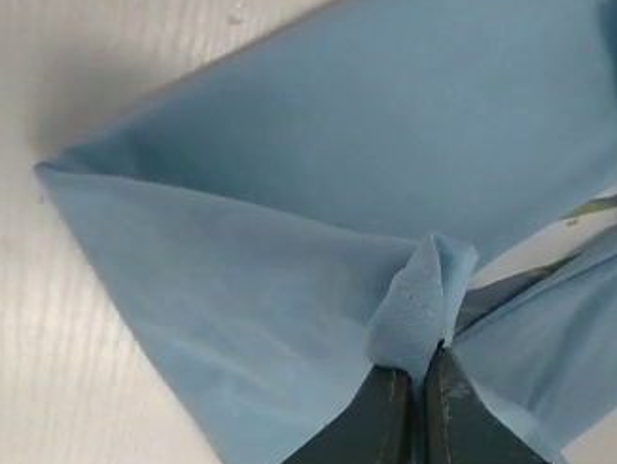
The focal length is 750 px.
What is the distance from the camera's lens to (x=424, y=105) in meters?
0.278

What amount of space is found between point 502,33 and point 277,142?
0.096 m

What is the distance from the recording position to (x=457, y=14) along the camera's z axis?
271 millimetres

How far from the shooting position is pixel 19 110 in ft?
0.776

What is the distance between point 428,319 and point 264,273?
81 millimetres

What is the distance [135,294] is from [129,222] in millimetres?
28

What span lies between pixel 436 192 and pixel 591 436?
0.576 feet

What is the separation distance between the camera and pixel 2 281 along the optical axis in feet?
0.821

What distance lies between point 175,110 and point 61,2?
0.044 m

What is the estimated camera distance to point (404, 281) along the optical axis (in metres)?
0.140

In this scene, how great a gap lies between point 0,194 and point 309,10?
0.113m

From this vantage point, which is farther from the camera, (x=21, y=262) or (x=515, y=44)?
(x=515, y=44)

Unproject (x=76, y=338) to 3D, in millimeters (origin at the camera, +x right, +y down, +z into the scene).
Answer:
(-77, 36, 263)

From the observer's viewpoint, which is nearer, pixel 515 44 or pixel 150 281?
pixel 150 281

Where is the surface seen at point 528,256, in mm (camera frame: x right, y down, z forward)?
(97, 11, 316)

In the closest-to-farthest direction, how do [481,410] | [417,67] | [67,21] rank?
1. [481,410]
2. [67,21]
3. [417,67]

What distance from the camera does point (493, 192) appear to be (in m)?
0.298

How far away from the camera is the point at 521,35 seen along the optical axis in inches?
11.09

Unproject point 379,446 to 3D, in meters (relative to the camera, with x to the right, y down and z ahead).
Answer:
(0.009, 0.027, 0.092)

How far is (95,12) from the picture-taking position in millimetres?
235

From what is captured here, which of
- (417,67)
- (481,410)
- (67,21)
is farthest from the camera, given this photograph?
(417,67)

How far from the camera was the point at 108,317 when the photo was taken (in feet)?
0.869
